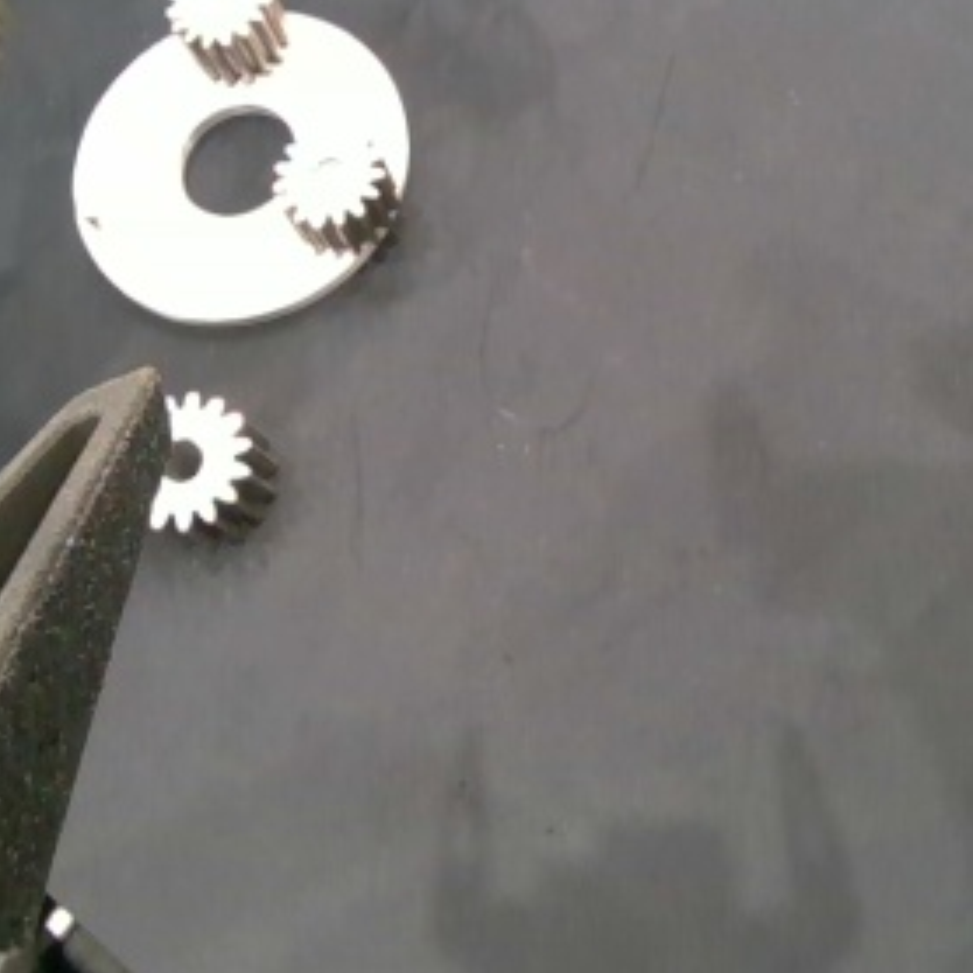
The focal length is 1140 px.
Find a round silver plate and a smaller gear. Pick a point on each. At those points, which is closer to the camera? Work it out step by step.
Round silver plate: pixel (218, 267), depth ≈ 44.4 cm
Smaller gear: pixel (218, 484), depth ≈ 39.8 cm
Depths: 39.8 < 44.4
Answer: smaller gear
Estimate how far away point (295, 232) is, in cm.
44.2
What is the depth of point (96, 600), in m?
0.106
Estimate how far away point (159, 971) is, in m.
0.382
